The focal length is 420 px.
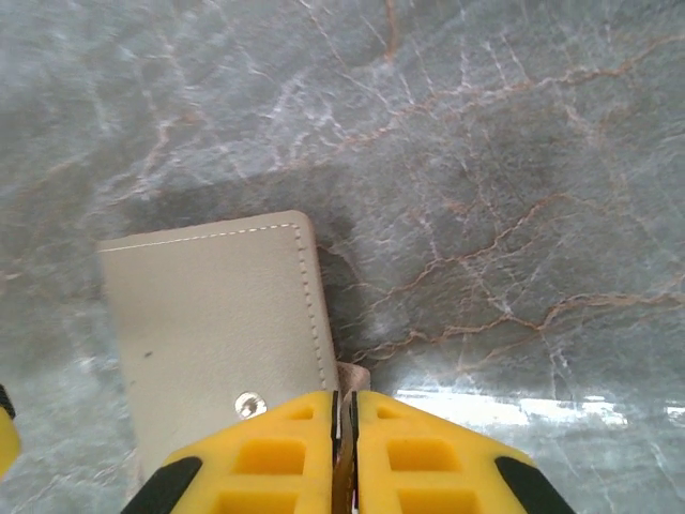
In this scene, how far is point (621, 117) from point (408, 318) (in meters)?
0.071

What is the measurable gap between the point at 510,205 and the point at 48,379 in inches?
7.55

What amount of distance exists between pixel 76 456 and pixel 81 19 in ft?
0.561

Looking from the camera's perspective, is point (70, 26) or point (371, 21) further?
point (70, 26)

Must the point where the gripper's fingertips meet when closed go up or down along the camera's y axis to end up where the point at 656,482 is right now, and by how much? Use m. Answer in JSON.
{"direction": "down", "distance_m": 0.022}

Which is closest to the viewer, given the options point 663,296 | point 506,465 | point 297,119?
point 506,465

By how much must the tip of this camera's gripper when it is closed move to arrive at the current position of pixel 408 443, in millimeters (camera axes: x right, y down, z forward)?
(10, -3, -23)

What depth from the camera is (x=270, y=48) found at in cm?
12.0

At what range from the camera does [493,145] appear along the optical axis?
0.104 metres

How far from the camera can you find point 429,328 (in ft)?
0.384

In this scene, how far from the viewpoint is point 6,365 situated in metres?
0.182

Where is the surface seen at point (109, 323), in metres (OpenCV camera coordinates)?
(-0.090, 0.027, 0.157)

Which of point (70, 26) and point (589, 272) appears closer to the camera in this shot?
point (589, 272)

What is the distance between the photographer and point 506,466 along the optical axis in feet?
0.200

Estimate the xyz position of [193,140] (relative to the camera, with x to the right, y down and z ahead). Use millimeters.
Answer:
(-49, -36, 133)

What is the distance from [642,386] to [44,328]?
0.208 meters

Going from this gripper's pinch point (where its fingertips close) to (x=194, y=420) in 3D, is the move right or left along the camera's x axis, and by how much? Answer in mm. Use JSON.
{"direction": "left", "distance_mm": 46}

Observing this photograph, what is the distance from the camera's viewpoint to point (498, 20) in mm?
100

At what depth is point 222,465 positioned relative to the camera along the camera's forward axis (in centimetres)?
6.2

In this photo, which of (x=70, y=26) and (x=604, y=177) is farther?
(x=70, y=26)

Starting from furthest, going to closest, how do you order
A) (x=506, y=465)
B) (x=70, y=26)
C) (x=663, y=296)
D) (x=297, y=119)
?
(x=70, y=26) → (x=297, y=119) → (x=663, y=296) → (x=506, y=465)

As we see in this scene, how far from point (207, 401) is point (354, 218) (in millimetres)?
68

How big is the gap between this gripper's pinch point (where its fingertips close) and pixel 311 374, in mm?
20

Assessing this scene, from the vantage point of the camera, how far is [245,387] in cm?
11.6

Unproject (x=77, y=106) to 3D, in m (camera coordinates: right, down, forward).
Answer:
(-0.095, -0.052, 0.146)

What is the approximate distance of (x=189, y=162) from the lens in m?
0.134

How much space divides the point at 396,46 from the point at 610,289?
0.081m
